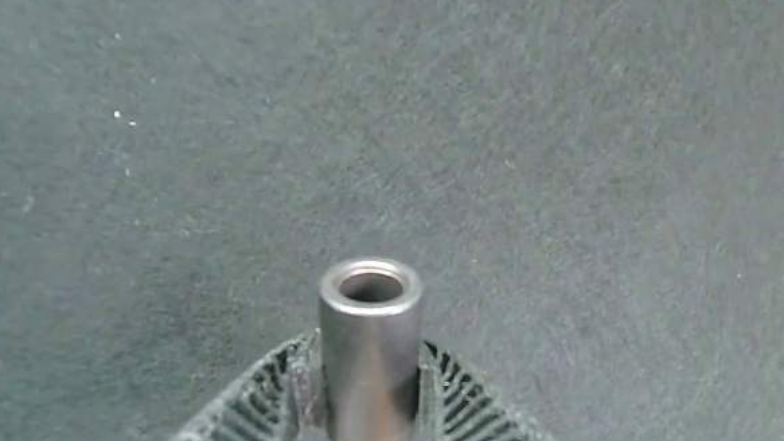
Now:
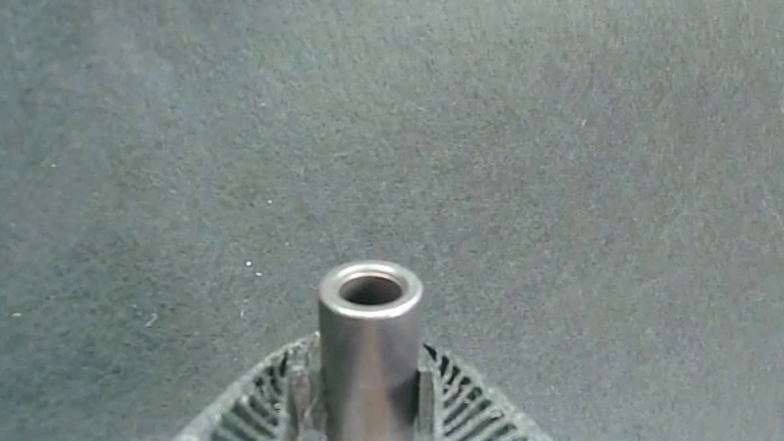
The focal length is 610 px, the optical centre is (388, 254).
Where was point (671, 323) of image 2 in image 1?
[642, 54]
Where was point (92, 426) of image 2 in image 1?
[1, 323]
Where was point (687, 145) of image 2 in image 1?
out of view
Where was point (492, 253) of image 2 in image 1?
[404, 26]
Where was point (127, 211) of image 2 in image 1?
out of view
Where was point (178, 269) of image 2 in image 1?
[34, 140]
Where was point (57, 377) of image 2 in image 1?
out of view
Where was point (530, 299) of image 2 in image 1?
[461, 69]
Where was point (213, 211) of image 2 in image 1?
[53, 64]
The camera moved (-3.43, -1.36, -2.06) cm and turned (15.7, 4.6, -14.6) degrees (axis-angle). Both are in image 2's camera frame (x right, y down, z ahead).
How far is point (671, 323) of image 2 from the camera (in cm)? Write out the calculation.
Same point in image 1: (642, 54)
Lens distortion: small
Corrected for the turn = (642, 54) rotated by (-15.7, -4.6, 14.6) degrees = (597, 288)
Parallax in x = 597 - 671 = -74 px
Pixels from centre = 597 - 388 = 209 px
Depth = (focal length * move right - pixels from centre * move ahead) / parallax = (610 * (-3.43) - 209 * (-2.06)) / (-74) = (-2092.3 - (-430.54)) / (-74) = -1661.76 / (-74) = 22.5 cm
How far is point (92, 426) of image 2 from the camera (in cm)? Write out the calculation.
Same point in image 1: (1, 323)
Lens distortion: small
Corrected for the turn = (1, 323) rotated by (-15.7, -4.6, 14.6) degrees = (-121, 388)
Parallax in x = -121 - 92 = -213 px
Pixels from centre = -121 - 388 = -509 px
Depth = (focal length * move right - pixels from centre * move ahead) / parallax = (610 * (-3.43) - (-509) * (-2.06)) / (-213) = (-2092.3 - 1048.54) / (-213) = -3140.84 / (-213) = 14.7 cm
